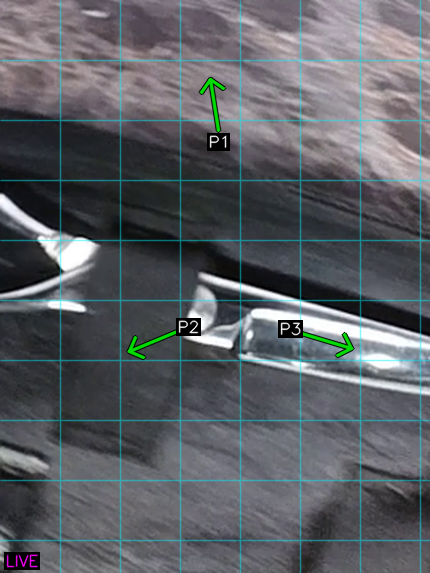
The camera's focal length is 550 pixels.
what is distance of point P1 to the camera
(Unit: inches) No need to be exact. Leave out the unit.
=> 4
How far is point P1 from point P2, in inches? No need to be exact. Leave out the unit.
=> 2
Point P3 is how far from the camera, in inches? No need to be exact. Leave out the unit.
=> 4
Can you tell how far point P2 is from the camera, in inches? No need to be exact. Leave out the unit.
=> 3
